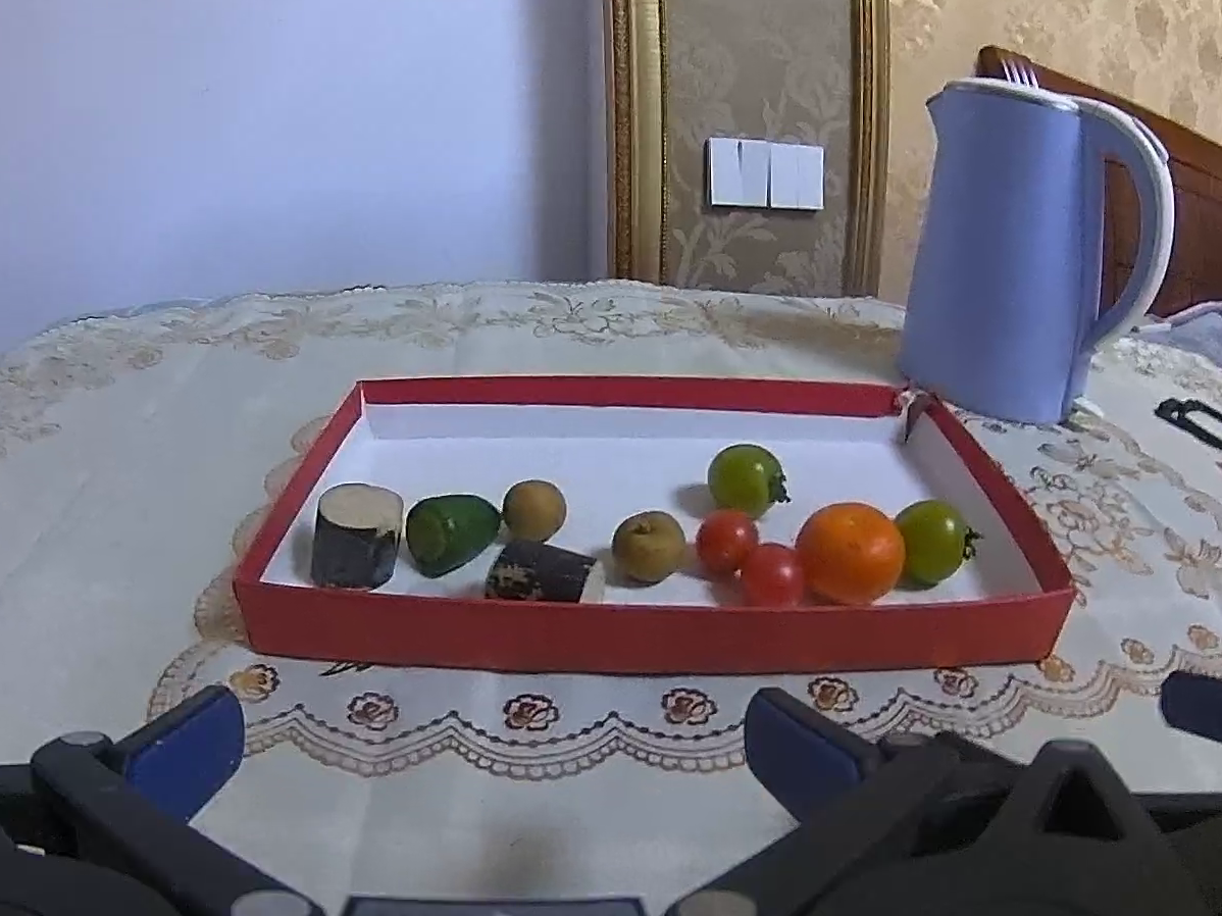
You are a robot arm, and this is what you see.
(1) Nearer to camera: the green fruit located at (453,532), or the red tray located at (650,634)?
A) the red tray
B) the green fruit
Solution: A)
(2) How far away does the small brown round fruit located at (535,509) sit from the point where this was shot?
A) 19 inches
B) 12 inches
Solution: B)
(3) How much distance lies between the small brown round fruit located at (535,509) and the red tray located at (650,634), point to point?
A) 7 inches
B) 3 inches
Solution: B)
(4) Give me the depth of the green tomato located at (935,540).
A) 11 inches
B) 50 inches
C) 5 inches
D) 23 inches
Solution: A)
